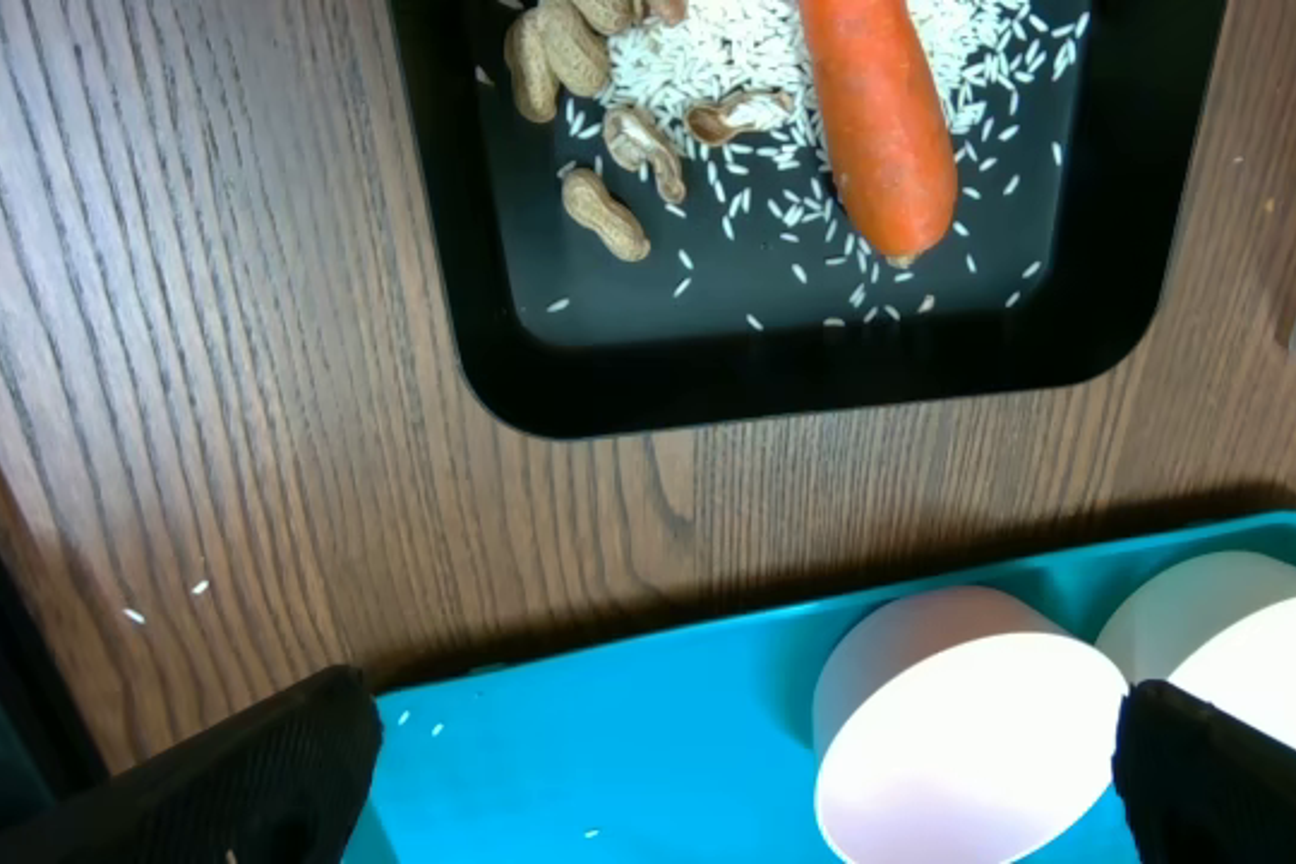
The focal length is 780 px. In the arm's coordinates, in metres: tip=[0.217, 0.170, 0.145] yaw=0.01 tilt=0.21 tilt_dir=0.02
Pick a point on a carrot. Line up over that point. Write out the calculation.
Carrot: pixel (882, 111)
Where the gripper would land: (637, 327)
Error right in the image ≈ 0.059 m
Error up in the image ≈ 0.060 m
Image right, in the arm's axes = (cos(yaw), sin(yaw)) = (cos(0.01), sin(0.01)) = (1.000, 0.010)
Image up, in the arm's axes = (-sin(yaw), cos(yaw)) = (-0.010, 1.000)
Move = error right · image right + error up · image up = 0.059 · (1.000, 0.010) + 0.060 · (-0.010, 1.000) = (0.058, 0.061) m
New position = tip + move = (0.217, 0.170) + (0.058, 0.061) = (0.275, 0.231) m
Distance to move = √(0.058² + 0.061²) = 0.084 m
Lined up to begin with (within 0.02 m)? 0.084 ≥ 0.02, so no
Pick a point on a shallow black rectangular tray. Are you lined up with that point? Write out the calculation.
Shallow black rectangular tray: pixel (646, 361)
Where the gripper would land: (637, 327)
Error right in the image ≈ 0.002 m
Error up in the image ≈ -0.009 m
Image right, in the arm's axes = (cos(yaw), sin(yaw)) = (cos(0.01), sin(0.01)) = (1.000, 0.010)
Image up, in the arm's axes = (-sin(yaw), cos(yaw)) = (-0.010, 1.000)
Move = error right · image right + error up · image up = 0.002 · (1.000, 0.010) + (-0.009) · (-0.010, 1.000) = (0.002, -0.009) m
New position = tip + move = (0.217, 0.170) + (0.002, -0.009) = (0.219, 0.161) m
Distance to move = √(0.002² + (-0.009)²) = 0.009 m
Lined up (within 0.02 m)? 0.009 < 0.02, so yes
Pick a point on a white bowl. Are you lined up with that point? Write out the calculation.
White bowl: pixel (1278, 644)
Where the gripper would land: (637, 327)
Error right in the image ≈ 0.222 m
Error up in the image ≈ -0.117 m
Image right, in the arm's axes = (cos(yaw), sin(yaw)) = (cos(0.01), sin(0.01)) = (1.000, 0.010)
Image up, in the arm's axes = (-sin(yaw), cos(yaw)) = (-0.010, 1.000)
Move = error right · image right + error up · image up = 0.222 · (1.000, 0.010) + (-0.117) · (-0.010, 1.000) = (0.223, -0.115) m
New position = tip + move = (0.217, 0.170) + (0.223, -0.115) = (0.440, 0.055) m
Distance to move = √(0.223² + (-0.115)²) = 0.251 m
Lined up (within 0.02 m)? 0.251 ≥ 0.02, so no
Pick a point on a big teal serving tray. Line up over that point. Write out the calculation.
Big teal serving tray: pixel (615, 752)
Where the gripper would land: (637, 327)
Error right in the image ≈ -0.017 m
Error up in the image ≈ -0.171 m
Image right, in the arm's axes = (cos(yaw), sin(yaw)) = (cos(0.01), sin(0.01)) = (1.000, 0.010)
Image up, in the arm's axes = (-sin(yaw), cos(yaw)) = (-0.010, 1.000)
Move = error right · image right + error up · image up = -0.017 · (1.000, 0.010) + (-0.171) · (-0.010, 1.000) = (-0.015, -0.171) m
New position = tip + move = (0.217, 0.170) + (-0.015, -0.171) = (0.202, -0.001) m
Distance to move = √((-0.015)² + (-0.171)²) = 0.172 m
Lined up to begin with (within 0.02 m)? 0.172 ≥ 0.02, so no
